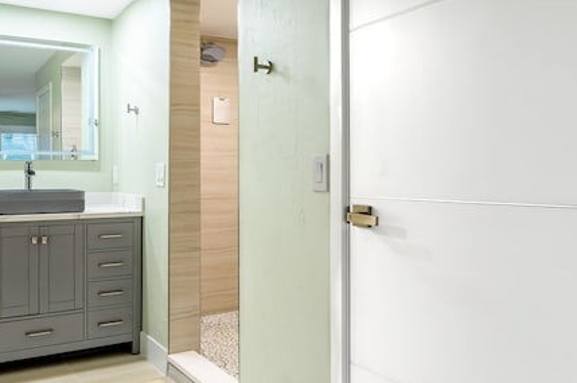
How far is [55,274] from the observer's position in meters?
3.04

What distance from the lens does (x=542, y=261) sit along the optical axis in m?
1.15

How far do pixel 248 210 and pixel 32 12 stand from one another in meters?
2.39

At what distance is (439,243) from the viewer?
4.52 ft

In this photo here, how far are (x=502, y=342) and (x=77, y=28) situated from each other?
3.44m

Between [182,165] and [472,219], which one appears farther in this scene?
[182,165]

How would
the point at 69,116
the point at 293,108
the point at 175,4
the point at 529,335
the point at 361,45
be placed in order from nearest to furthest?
1. the point at 529,335
2. the point at 361,45
3. the point at 293,108
4. the point at 175,4
5. the point at 69,116

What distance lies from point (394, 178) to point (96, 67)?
9.47 feet

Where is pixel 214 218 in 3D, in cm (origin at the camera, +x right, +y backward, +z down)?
(-59, -418, 21)

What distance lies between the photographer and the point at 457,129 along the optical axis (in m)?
1.32

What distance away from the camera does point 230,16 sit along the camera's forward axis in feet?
12.2

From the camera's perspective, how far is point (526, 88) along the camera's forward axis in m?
1.16

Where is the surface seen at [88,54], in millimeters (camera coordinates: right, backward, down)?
(-1425, -3671, -975)

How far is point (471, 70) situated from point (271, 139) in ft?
3.02

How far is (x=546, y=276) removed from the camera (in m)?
1.14

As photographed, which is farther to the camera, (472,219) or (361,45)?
(361,45)

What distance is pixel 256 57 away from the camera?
2.09 m

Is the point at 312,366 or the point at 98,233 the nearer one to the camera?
the point at 312,366

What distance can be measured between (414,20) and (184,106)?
1754mm

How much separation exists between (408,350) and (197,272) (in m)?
1.75

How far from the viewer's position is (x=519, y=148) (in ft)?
3.88

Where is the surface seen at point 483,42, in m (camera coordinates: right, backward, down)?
(0.45, -1.25, -0.35)

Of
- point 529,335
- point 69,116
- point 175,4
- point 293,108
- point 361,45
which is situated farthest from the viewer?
point 69,116
